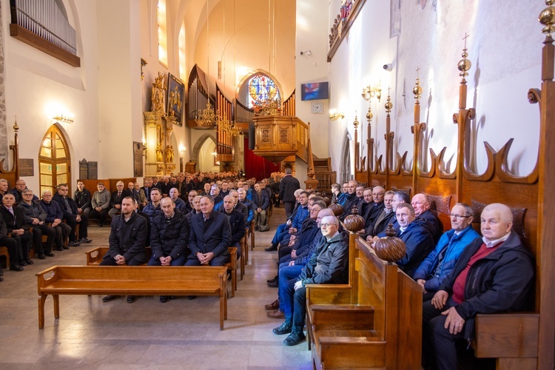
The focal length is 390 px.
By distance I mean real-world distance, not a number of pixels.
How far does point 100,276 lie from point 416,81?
13.5 ft

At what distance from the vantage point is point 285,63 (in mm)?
22000

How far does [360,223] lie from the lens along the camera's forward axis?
9.78 ft

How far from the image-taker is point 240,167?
2203cm

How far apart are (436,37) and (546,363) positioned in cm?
353

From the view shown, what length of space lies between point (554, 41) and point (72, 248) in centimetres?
759

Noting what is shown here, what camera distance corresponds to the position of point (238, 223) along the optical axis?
5348 mm

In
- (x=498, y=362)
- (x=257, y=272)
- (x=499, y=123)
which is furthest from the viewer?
(x=257, y=272)

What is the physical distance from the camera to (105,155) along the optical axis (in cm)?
1206

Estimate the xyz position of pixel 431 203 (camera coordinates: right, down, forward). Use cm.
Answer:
(158, 19, 401)

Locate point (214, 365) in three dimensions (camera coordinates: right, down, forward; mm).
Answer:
(-465, 1345, 2908)

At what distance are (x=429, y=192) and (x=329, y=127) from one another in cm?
975

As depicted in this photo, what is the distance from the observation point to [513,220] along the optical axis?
2.49 m

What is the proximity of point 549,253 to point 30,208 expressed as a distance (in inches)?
272

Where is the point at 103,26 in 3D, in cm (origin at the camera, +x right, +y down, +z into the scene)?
(-527, -480, 1184)

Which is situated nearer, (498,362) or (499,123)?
(498,362)

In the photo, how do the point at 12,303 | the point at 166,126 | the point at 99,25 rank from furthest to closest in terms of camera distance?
the point at 166,126, the point at 99,25, the point at 12,303

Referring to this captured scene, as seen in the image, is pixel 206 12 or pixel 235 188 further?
pixel 206 12

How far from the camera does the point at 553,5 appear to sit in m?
2.38

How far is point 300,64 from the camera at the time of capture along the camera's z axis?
14172mm

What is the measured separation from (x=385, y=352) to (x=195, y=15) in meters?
20.7

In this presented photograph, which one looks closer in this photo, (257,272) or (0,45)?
(257,272)

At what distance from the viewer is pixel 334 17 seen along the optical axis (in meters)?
12.7
